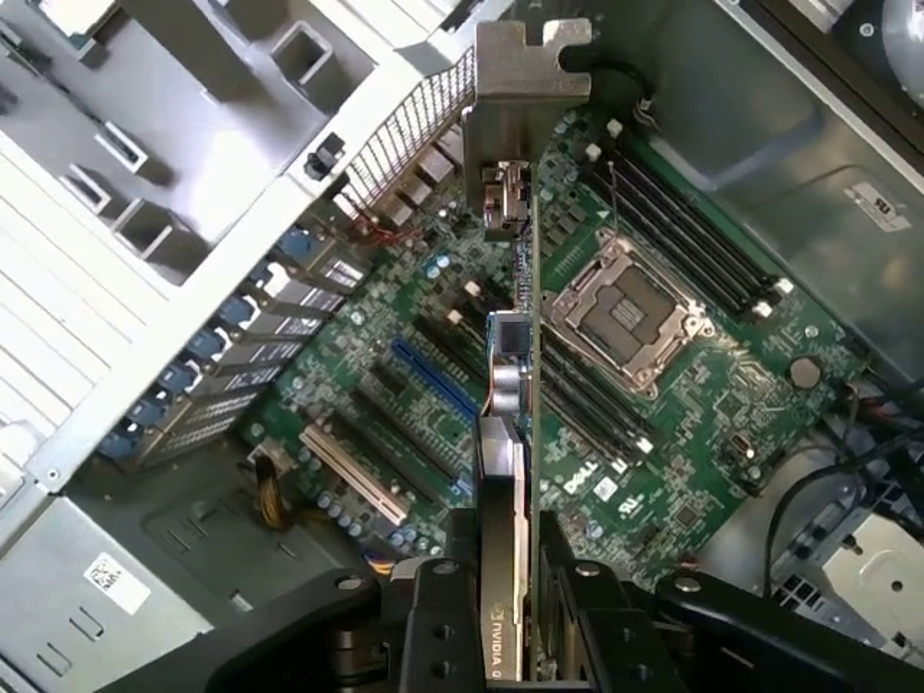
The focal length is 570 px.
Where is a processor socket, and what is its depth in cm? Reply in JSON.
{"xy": [624, 314], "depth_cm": 37.1}
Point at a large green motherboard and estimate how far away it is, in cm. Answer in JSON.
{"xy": [390, 381], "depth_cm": 36.7}
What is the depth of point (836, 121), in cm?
23.8
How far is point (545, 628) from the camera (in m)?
0.127
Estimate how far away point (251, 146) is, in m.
0.385
